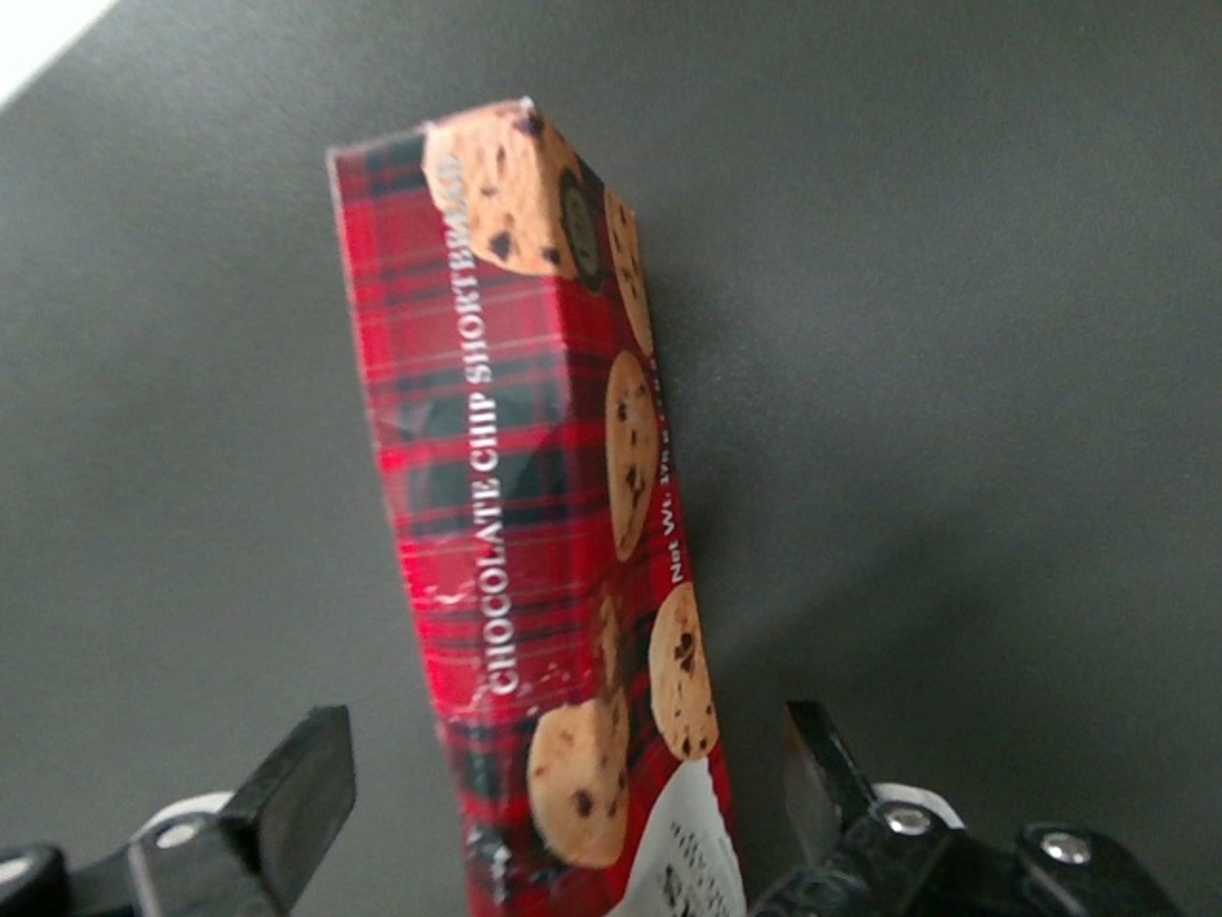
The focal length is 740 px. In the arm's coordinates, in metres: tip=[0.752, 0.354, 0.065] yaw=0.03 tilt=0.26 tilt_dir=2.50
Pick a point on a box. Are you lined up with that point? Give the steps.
Box: pixel (503, 333)
Going straight down, the gripper lands at: (561, 705)
Error right in the picture ≈ 0.004 m
Error up in the picture ≈ 0.074 m
Picture right, in the arm's axes = (cos(yaw), sin(yaw)) = (cos(0.03), sin(0.03)) = (1.000, 0.030)
Picture up, in the arm's axes = (-sin(yaw), cos(yaw)) = (-0.030, 1.000)
Move = error right × picture right + error up × picture up = 0.004 × (1.000, 0.030) + 0.074 × (-0.030, 1.000) = (0.002, 0.074) m
Goal = tip + move = (0.752, 0.354) + (0.002, 0.074) = (0.754, 0.428) m
Distance to move = √(0.002² + 0.074²) = 0.074 m
Lined up (within 0.02 m)? 0.074 ≥ 0.02, so no
